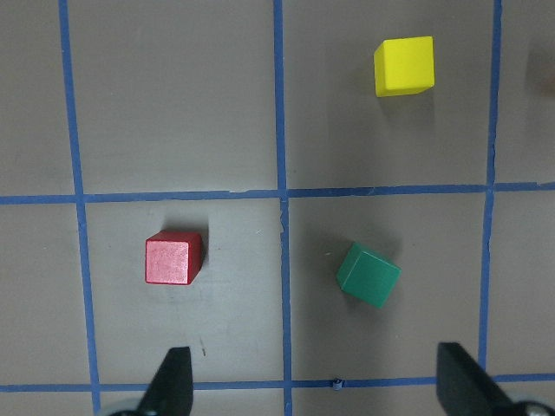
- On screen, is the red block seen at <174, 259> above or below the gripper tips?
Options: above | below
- above
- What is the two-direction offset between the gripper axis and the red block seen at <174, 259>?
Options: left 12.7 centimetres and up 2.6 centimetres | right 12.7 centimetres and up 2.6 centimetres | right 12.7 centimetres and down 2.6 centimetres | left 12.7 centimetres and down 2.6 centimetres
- left 12.7 centimetres and down 2.6 centimetres
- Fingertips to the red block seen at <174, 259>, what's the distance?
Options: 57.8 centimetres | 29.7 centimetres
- 29.7 centimetres
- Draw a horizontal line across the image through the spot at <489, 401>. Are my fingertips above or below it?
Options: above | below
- above
